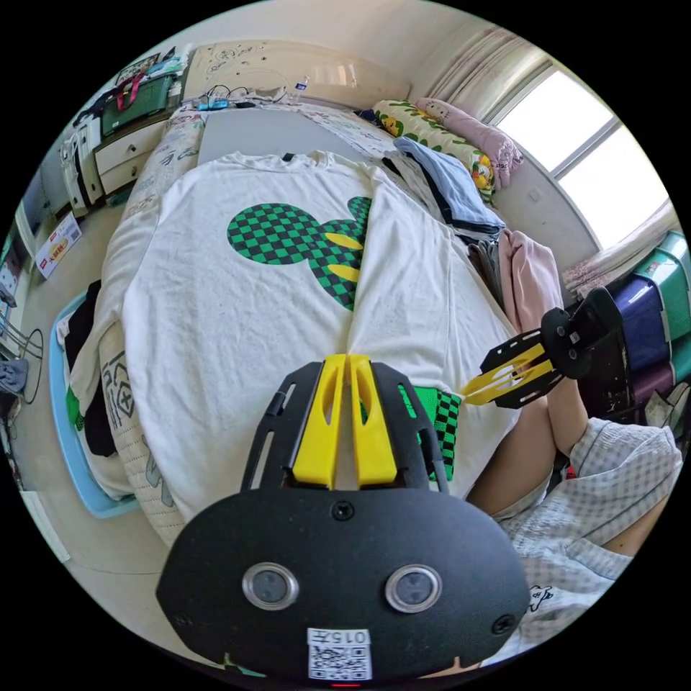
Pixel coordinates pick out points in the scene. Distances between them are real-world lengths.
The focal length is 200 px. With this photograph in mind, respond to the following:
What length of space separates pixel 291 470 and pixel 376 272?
23.3 cm

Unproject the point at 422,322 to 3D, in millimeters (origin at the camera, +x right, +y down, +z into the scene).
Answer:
(93, -38, 241)

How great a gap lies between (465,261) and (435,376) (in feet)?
1.04

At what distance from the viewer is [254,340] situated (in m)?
0.17

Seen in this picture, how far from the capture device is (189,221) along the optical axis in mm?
185

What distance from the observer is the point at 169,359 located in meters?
0.14

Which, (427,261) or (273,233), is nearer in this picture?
(273,233)

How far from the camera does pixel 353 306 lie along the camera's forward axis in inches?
8.46

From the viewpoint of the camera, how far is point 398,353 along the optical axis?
0.693 feet

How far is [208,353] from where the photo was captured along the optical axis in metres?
0.15

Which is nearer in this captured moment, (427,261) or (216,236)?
(216,236)

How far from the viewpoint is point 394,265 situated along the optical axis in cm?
25.5

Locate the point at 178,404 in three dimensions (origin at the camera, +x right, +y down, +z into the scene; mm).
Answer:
(-144, 44, 131)

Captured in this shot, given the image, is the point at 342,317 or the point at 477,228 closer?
the point at 342,317

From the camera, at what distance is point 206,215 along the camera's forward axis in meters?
0.20

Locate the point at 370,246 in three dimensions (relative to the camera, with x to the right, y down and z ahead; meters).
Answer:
(0.030, -0.145, 0.254)

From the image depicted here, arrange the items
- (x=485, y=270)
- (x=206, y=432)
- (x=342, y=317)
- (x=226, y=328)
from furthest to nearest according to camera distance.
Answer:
(x=485, y=270) → (x=342, y=317) → (x=226, y=328) → (x=206, y=432)

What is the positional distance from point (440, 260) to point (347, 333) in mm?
256

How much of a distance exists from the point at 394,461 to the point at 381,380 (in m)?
0.04

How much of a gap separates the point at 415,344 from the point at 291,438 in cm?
18.5

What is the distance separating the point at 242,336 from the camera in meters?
0.17

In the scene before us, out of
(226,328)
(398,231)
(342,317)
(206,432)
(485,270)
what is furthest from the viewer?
(485,270)

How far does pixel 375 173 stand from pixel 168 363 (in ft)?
1.65
